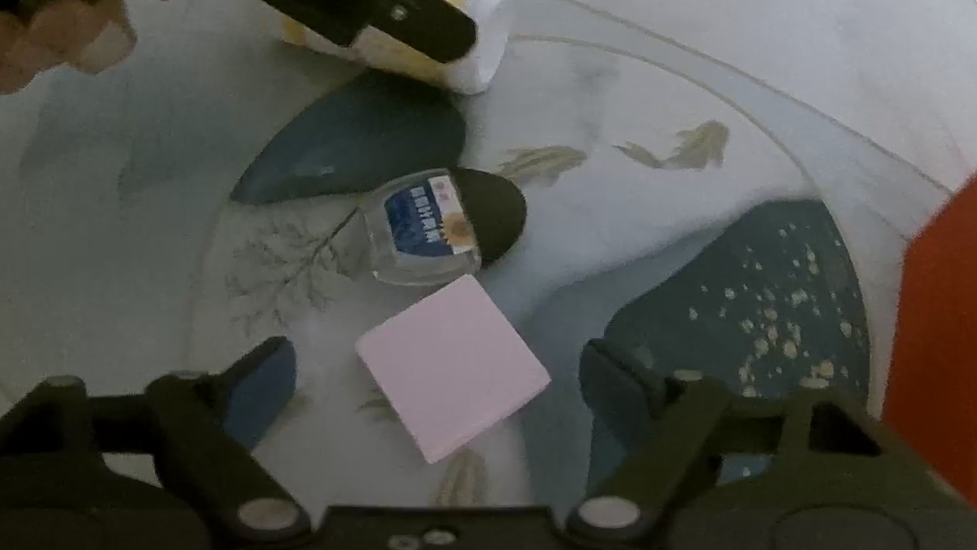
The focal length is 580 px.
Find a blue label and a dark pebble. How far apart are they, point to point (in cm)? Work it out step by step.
Blue label: pixel (426, 239), depth ≈ 17.6 cm
Dark pebble: pixel (496, 216), depth ≈ 18.2 cm
Gap across the image ≈ 2.3 cm
Depth gap = 18.2 - 17.6 = 0.6 cm
Distance = √(gap across the image² + depth gap²) = √(2.3² + 0.6²) = 2.4 cm
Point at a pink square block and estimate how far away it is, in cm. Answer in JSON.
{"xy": [453, 367], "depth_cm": 15.8}
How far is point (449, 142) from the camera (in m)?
0.217
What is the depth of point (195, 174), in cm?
21.2
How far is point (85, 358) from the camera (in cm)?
16.9
